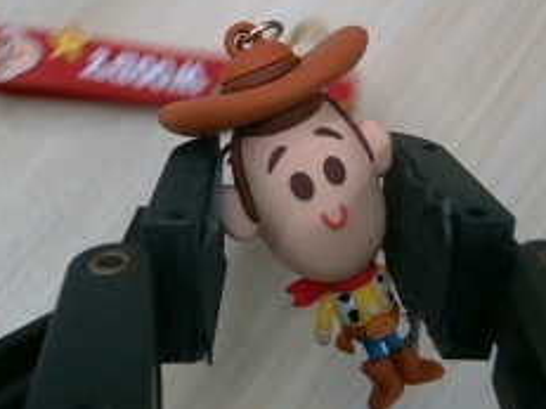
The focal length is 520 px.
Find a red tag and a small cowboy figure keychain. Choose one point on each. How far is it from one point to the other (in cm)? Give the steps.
Red tag: pixel (65, 62), depth: about 13.0 cm
Small cowboy figure keychain: pixel (301, 202), depth: about 7.6 cm
Difference across the image: about 6.3 cm
Depth difference = 13.0 - 7.6 = 5.4 cm
Total distance = sqrt(difference across the image^2 + depth difference^2) = sqrt(6.3^2 + 5.4^2) = 8.3 cm
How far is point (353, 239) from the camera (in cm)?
7.8
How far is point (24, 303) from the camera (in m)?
0.131
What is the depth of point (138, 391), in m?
0.049
